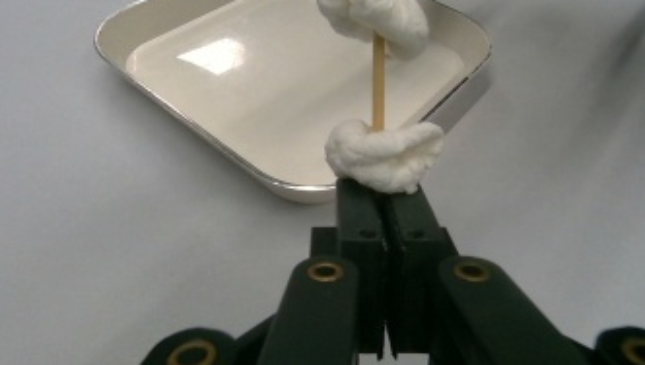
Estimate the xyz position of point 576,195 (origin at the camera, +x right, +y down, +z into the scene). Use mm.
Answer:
(106, 5, 174)

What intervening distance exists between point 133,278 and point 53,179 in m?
0.057

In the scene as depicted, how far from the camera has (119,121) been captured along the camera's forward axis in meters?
0.185

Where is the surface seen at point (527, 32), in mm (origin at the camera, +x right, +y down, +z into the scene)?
(124, -91, 251)

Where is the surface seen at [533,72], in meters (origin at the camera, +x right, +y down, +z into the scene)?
(0.115, -0.060, 0.226)

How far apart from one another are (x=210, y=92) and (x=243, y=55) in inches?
1.25

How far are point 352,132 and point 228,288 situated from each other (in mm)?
76

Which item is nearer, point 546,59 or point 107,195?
point 107,195

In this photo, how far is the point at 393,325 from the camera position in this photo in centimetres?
7.8

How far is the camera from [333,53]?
8.72 inches

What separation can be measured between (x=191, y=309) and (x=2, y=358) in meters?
0.053

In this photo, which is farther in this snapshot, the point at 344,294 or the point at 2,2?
the point at 2,2

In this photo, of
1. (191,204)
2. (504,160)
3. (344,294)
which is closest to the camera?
(344,294)

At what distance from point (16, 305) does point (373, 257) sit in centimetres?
12.2

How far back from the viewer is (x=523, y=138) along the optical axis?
0.634 ft

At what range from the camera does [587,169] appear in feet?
0.601

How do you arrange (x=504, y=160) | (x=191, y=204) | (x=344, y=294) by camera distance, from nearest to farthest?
(x=344, y=294) < (x=191, y=204) < (x=504, y=160)

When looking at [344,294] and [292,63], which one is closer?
[344,294]

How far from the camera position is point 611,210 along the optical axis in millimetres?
170

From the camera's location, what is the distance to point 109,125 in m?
0.183

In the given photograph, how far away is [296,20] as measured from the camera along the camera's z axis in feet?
0.782

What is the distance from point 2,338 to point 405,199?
0.416 ft

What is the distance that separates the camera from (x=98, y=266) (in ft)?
0.469
